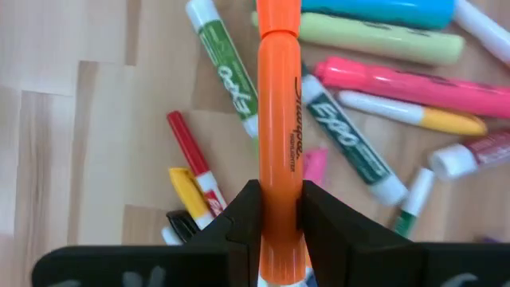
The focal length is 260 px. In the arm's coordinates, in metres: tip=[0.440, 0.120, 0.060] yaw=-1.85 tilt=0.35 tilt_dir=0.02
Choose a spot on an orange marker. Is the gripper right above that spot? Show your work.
Orange marker: pixel (278, 119)
Spot straight below the gripper: (280, 188)
Gap right in the image ≈ -0.001 m
Gap up in the image ≈ 0.028 m
Image right, in the arm's axes = (cos(yaw), sin(yaw)) = (cos(-1.85), sin(-1.85)) = (-0.276, -0.961)
Image up, in the arm's axes = (-sin(yaw), cos(yaw)) = (0.961, -0.276)
Move = gap right * image right + gap up * image up = -0.001 * (-0.276, -0.961) + 0.028 * (0.961, -0.276) = (0.027, -0.007) m
Target = tip + move = (0.440, 0.120) + (0.027, -0.007) = (0.467, 0.113) m
Length of the move = sqrt(0.027^2 + (-0.007)^2) = 0.028 m
Lined up (within 0.02 m)? 0.028 >= 0.02, so no
